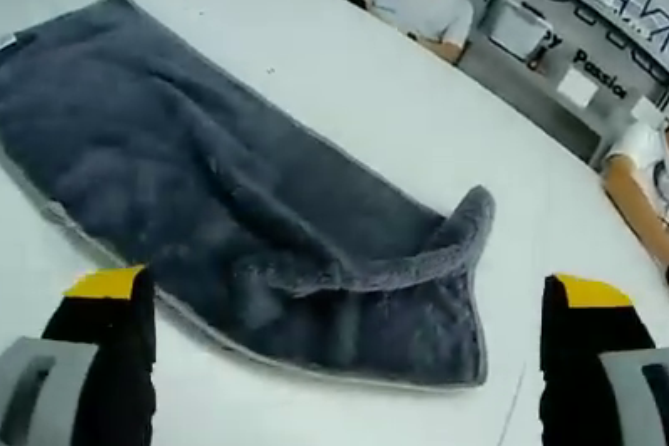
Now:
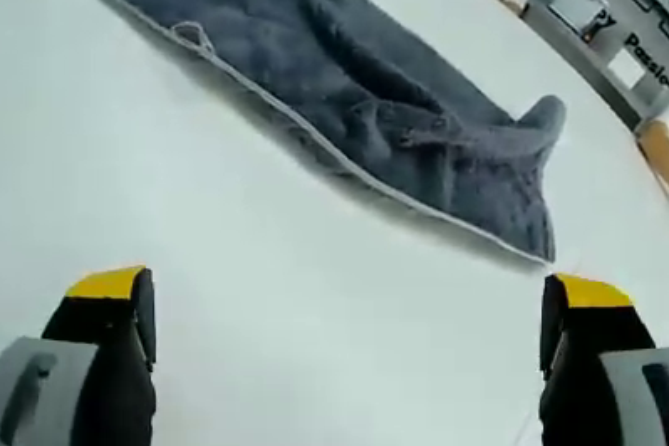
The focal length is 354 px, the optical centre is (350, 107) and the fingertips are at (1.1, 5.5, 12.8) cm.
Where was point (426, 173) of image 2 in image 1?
[324, 324]
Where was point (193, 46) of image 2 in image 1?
[60, 217]
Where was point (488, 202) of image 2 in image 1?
[402, 336]
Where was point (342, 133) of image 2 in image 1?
[224, 297]
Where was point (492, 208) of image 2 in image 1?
[407, 343]
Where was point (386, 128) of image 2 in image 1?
[271, 285]
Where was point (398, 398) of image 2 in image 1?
out of view
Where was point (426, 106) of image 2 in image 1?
[314, 255]
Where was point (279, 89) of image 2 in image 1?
[153, 256]
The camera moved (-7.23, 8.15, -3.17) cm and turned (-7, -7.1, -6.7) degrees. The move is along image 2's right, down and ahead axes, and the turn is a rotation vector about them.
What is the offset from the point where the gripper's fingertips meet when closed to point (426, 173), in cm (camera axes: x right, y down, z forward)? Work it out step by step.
Same point in image 1: (324, 324)
Lens distortion: too large to triangulate
Estimated depth ≈ 29.1 cm
Right of the camera ≈ 6.5 cm
Down from the camera ≈ 5.6 cm
Offset = (right, down, depth) − fingertips = (6.5, 5.6, 29.1) − (1.1, 5.5, 12.8) = (5.4, 0.1, 16.3) cm
Between the fingers? no
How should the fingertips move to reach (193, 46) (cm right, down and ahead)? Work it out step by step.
Same point in image 1: (60, 217)
Lens distortion: too large to triangulate
Estimated depth ≈ 25.5 cm
Right of the camera ≈ -12.3 cm
Down from the camera ≈ -4.9 cm
Offset = (right, down, depth) − fingertips = (-12.3, -4.9, 25.5) − (1.1, 5.5, 12.8) = (-13.4, -10.4, 12.7) cm
Between the fingers? no
